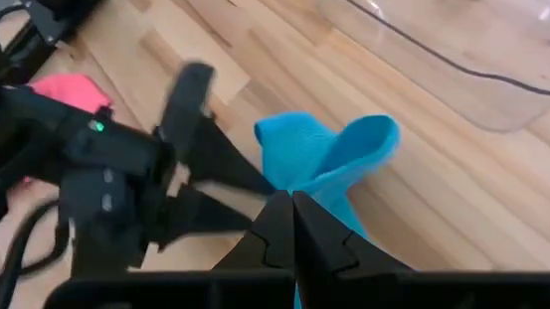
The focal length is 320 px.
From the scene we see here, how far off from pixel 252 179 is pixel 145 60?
0.266m

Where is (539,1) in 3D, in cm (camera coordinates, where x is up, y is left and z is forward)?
(13.1, -22.5, 27.7)

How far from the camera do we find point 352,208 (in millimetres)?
289

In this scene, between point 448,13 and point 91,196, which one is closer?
point 91,196

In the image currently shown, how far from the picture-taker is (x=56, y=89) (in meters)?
0.455

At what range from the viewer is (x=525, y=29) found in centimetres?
27.5

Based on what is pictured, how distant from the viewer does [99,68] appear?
446 mm

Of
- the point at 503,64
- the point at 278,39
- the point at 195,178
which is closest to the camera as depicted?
the point at 195,178

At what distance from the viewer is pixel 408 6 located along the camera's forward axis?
0.314m

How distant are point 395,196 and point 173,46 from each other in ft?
1.043

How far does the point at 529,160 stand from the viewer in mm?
254

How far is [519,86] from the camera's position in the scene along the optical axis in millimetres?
267

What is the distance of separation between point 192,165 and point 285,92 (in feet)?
0.484

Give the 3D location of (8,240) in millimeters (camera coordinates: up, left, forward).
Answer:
(-119, 367, 432)

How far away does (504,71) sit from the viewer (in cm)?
27.3

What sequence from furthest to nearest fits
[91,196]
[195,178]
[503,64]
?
1. [503,64]
2. [195,178]
3. [91,196]

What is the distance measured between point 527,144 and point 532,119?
21mm

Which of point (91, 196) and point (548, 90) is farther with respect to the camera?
point (548, 90)

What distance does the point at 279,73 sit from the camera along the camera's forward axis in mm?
345

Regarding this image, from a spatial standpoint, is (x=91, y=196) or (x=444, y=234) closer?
(x=91, y=196)

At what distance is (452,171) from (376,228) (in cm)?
7.8

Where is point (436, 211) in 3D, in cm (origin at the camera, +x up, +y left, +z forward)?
(-4.6, -13.1, 26.7)

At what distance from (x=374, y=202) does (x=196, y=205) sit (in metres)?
0.153
